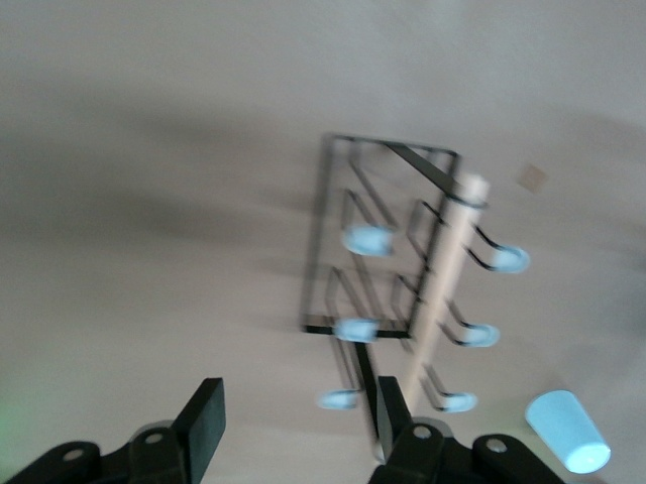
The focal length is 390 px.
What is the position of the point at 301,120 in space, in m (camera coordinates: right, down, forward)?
(-0.023, -0.118, 0.366)

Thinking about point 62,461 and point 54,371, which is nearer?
point 62,461

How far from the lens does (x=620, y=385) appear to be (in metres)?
0.560

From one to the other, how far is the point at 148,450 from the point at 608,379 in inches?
25.54

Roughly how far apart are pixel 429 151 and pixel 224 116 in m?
0.200

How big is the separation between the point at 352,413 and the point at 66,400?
14.43 inches

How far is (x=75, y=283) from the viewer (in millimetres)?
417

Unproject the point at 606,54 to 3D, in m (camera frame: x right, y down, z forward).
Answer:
(0.264, -0.181, 0.365)

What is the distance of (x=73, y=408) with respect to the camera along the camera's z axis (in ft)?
1.605

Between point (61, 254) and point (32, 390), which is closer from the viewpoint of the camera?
point (61, 254)

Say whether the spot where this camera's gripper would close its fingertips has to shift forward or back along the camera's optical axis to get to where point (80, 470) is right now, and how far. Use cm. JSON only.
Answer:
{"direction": "back", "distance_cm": 6.6}

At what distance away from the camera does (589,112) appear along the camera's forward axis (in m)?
0.387

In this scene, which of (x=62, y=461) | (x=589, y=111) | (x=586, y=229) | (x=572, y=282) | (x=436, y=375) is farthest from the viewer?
(x=436, y=375)

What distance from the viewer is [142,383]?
0.482 m

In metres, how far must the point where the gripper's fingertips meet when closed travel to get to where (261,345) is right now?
0.321

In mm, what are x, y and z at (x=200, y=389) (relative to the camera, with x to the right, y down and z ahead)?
(-47, 54, 146)

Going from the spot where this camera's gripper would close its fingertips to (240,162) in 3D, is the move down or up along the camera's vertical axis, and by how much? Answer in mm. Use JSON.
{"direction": "up", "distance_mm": 143}

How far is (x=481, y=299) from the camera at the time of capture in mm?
473

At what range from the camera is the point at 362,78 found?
0.355 metres

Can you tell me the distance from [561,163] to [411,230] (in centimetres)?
17.1

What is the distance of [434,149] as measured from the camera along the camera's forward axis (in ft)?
1.273

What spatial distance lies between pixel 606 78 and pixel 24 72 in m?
0.528

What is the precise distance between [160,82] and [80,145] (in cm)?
9.8

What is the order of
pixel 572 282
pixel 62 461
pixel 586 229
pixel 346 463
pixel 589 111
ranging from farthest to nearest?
1. pixel 346 463
2. pixel 572 282
3. pixel 586 229
4. pixel 589 111
5. pixel 62 461

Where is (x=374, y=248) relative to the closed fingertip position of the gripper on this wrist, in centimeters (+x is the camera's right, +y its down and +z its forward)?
(4.2, -6.1, 9.4)

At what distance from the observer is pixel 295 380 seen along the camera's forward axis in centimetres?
50.1

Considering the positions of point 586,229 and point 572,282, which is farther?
point 572,282
